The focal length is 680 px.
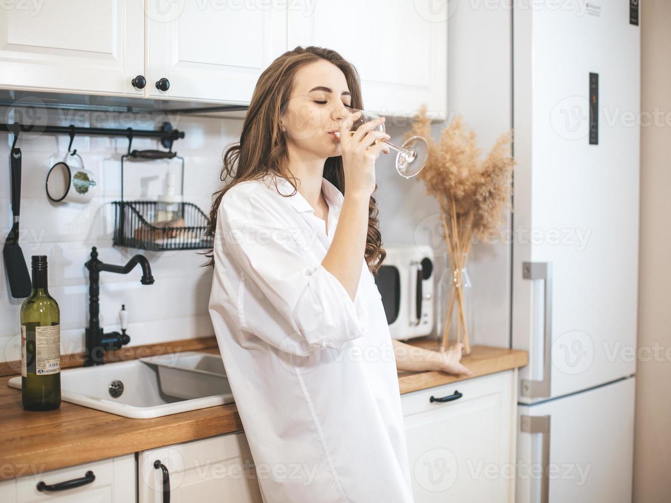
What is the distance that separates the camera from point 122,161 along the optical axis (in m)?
1.88

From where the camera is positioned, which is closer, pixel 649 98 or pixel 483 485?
pixel 483 485

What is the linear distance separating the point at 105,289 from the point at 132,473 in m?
0.73

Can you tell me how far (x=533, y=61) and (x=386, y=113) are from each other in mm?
460

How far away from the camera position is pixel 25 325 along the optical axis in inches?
53.9

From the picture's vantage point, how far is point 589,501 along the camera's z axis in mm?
2226

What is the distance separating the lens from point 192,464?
134 cm

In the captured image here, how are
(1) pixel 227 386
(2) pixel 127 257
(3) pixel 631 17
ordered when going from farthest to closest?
(3) pixel 631 17 → (2) pixel 127 257 → (1) pixel 227 386

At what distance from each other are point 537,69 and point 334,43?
0.62 m

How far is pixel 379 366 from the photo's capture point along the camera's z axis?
4.56 feet

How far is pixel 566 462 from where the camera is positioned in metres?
2.13

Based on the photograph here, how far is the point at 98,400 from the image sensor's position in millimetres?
1424

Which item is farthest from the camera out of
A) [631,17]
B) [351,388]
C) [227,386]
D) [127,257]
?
[631,17]

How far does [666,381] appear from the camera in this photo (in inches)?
92.6

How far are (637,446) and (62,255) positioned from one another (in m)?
2.02

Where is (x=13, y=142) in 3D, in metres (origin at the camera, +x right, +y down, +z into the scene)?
(-0.80, -0.27, 1.70)

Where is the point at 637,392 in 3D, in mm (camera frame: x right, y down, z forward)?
(1075, 501, 2427)

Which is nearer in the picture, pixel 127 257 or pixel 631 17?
pixel 127 257

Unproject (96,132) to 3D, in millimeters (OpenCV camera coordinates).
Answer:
(-631, -313, 1799)

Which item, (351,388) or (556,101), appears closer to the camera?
(351,388)

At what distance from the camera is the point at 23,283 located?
1690 millimetres

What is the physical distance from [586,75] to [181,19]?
50.9 inches

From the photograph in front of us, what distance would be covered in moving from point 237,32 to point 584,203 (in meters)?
1.21
